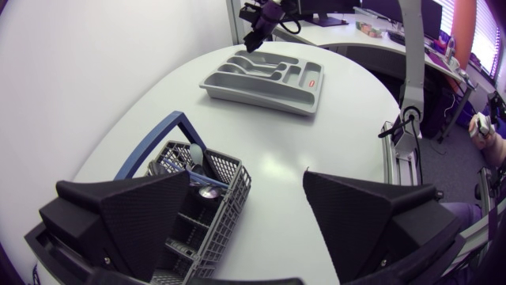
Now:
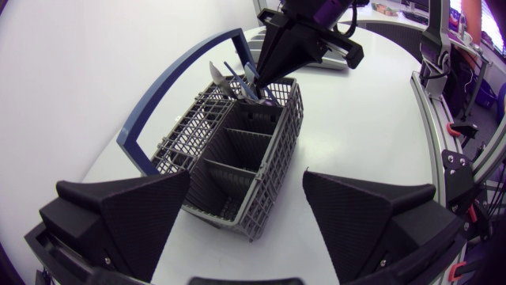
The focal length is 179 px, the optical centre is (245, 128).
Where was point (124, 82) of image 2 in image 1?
[92, 108]
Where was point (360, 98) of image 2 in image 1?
[319, 155]
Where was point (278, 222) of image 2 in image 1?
[223, 275]
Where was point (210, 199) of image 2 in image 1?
[165, 259]
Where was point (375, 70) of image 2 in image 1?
[344, 117]
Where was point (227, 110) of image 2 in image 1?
hidden
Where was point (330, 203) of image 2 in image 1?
on the gripper
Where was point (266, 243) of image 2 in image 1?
out of view
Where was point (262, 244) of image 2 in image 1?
out of view
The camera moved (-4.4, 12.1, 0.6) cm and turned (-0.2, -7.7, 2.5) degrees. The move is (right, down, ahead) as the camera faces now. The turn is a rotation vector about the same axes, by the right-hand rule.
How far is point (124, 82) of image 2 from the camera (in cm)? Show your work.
In image 1: (92, 108)
Lens distortion: too large to triangulate
Estimated depth: about 54.8 cm
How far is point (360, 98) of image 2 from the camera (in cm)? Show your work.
In image 1: (319, 155)
Lens distortion: too large to triangulate
Estimated depth: about 35.1 cm
